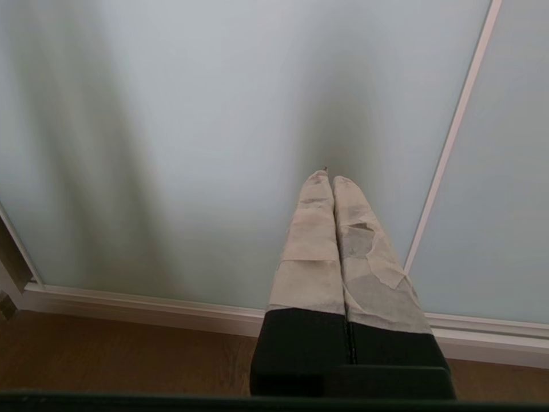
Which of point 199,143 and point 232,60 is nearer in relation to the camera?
point 232,60

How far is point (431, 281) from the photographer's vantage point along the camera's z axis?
735 millimetres

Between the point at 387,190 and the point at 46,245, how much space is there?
2.413ft

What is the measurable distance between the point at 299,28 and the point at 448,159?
0.299 m

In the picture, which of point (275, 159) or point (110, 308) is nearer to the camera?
point (275, 159)

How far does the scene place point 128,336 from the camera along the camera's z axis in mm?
901

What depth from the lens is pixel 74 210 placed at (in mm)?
752

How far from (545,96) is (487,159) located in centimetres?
11.3

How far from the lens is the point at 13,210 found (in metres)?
0.779

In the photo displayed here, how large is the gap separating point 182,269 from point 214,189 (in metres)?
0.246

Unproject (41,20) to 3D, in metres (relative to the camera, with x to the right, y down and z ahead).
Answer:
(-0.325, -0.260, 0.528)

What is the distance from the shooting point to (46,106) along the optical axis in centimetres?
61.4

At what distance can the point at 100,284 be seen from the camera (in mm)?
892

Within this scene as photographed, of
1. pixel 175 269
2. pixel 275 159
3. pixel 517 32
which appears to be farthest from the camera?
pixel 175 269

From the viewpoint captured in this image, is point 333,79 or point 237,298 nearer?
point 333,79

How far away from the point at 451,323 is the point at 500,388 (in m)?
0.216

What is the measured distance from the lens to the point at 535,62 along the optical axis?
1.510 ft

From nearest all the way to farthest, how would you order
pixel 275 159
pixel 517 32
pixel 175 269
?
pixel 517 32
pixel 275 159
pixel 175 269

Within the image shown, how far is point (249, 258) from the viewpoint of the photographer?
2.511ft

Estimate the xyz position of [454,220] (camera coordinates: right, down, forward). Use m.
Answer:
(0.320, 0.025, 0.634)

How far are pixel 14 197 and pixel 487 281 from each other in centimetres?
96.4

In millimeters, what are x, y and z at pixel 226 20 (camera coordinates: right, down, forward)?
(-63, -244, 489)

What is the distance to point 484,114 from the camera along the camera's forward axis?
51.1 cm
